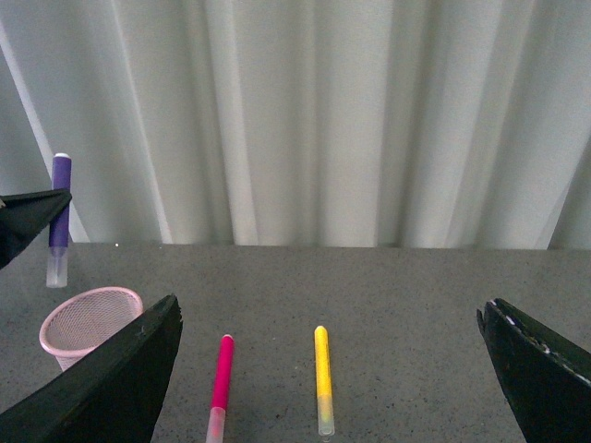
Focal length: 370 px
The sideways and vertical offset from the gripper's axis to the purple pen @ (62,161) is 7.9 in to the left and 1.4 in down.
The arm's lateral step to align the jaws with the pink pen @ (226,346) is 3.6 in to the left.
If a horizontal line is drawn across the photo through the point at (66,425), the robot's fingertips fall above it.
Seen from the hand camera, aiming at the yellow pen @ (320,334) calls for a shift down.
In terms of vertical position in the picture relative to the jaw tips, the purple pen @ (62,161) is further up.
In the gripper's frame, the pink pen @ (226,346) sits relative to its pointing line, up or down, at 11.0 in down.
